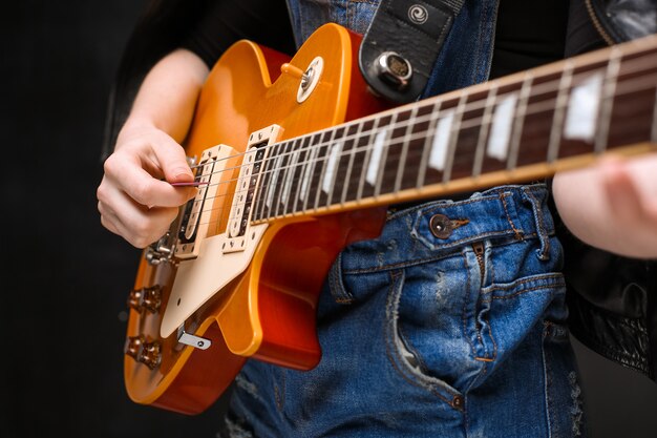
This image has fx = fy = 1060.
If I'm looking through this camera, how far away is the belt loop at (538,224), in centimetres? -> 70.5 centimetres
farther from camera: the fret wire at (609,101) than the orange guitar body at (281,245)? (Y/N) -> N
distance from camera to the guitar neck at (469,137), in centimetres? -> 58.7 centimetres
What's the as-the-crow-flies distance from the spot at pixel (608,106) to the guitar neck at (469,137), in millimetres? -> 81 millimetres
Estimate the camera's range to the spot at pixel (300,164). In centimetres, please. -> 68.1 centimetres
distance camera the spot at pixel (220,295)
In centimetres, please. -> 74.7 centimetres
